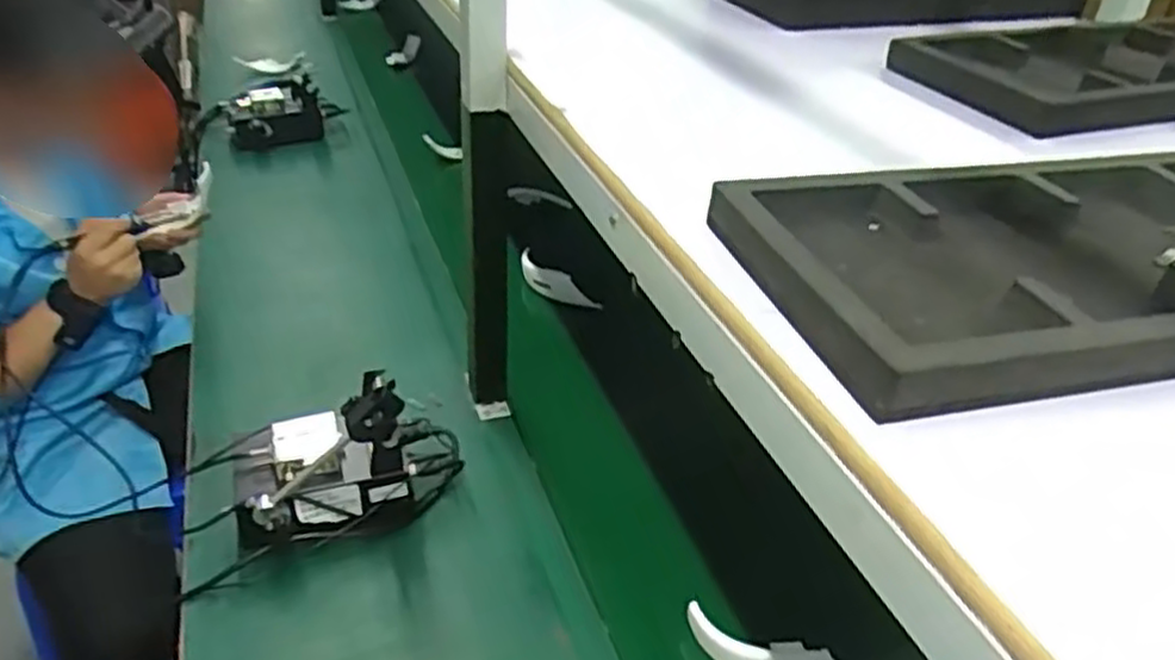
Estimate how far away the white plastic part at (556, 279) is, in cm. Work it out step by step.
Edge pixels: (520, 255), (601, 309)
True span ≈ 15.8 cm
Span in pixels = √((601 − 520)² + (309 − 255)²) = 97 px
Focal length ≈ 830 px
Distance from the camera = focal length × true span / span in pixels = 830 × 15.8 / 97 = 135.2 cm
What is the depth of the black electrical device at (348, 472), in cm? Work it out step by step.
Edge pixels: (240, 548), (452, 432)
True span ≈ 25.6 cm
Span in pixels = √((452 − 240)² + (548 − 432)²) = 242 px
Distance from the camera = focal length × true span / span in pixels = 830 × 25.6 / 242 = 87.8 cm
